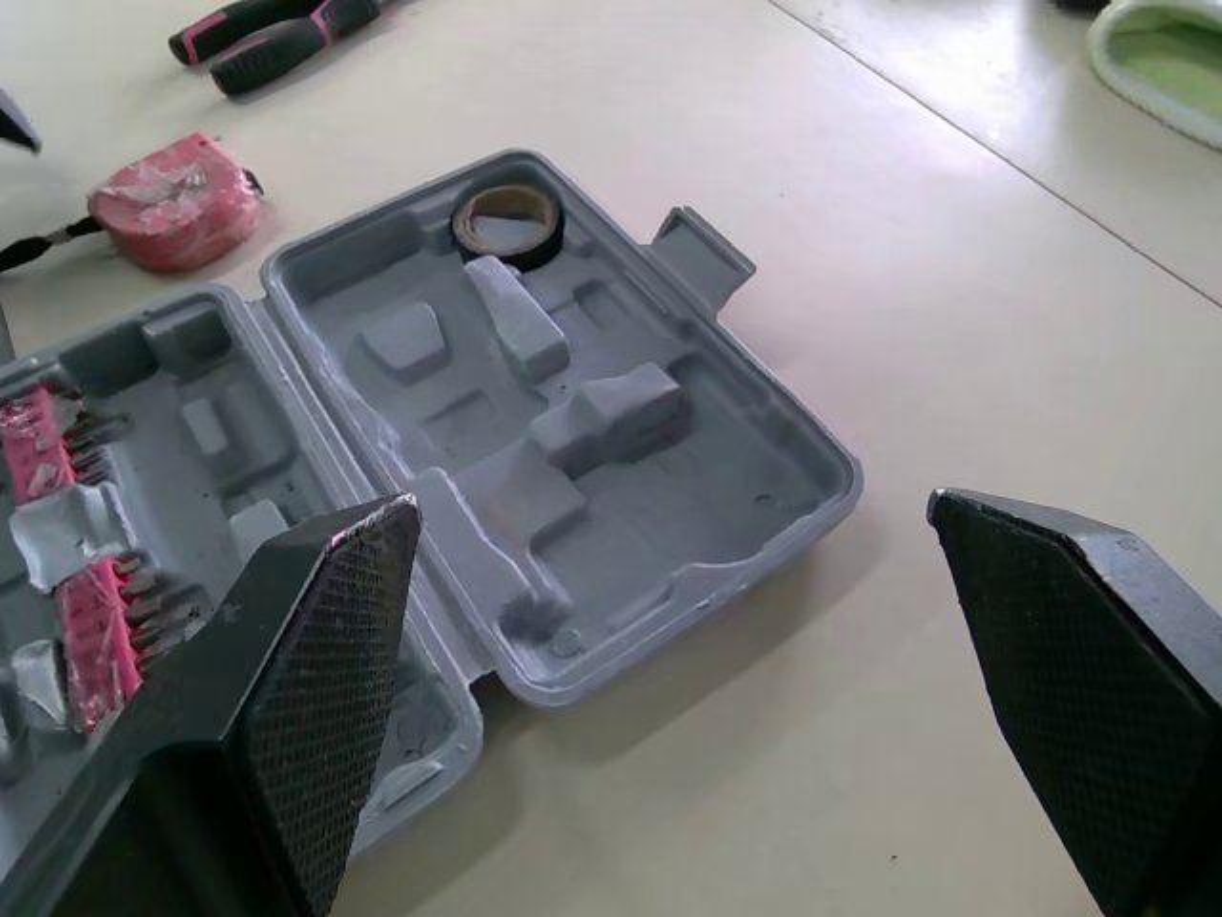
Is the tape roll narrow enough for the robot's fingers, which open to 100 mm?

yes

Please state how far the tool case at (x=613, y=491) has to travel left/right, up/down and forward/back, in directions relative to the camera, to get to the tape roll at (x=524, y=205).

36 mm left, 111 mm up, 61 mm forward

